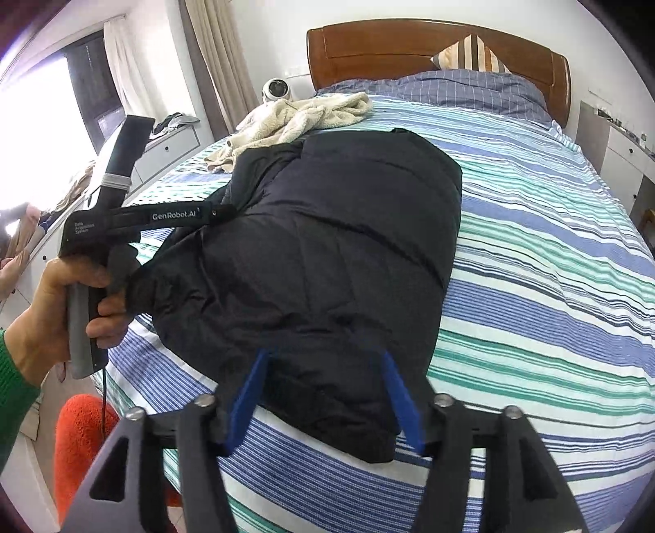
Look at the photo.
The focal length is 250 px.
What distance separates the spot at (209, 301) from the camera? [cm] Tell me briefly.
=> The depth of the spot at (209, 301) is 16.1cm.
Tell me the distance between the camera and the spot at (437, 81). [cm] Tell me briefly.
=> The camera is separated from the spot at (437, 81) by 95.5cm.
Between the spot at (284, 92) and the spot at (305, 77), what's the distance? [cm] Answer in a sentence.
=> A string stretched from the spot at (284, 92) to the spot at (305, 77) would measure 21.0cm.
how about the spot at (284, 92), is it farther than 60cm from the camera
Write 1 for yes and 0 for no.
=> 1
What is the distance between the camera and the spot at (305, 77)? [cm] Tell me briefly.
=> The depth of the spot at (305, 77) is 149.9cm.
Has the spot at (459, 149) got more than 30cm of space between it and the camera? Write 1 for yes and 0 for no.
=> 1
Using depth, how far is the spot at (209, 301) from the spot at (459, 149)? [cm] Tell me briefly.
=> Straight-line distance, the spot at (209, 301) to the spot at (459, 149): 65.1cm.
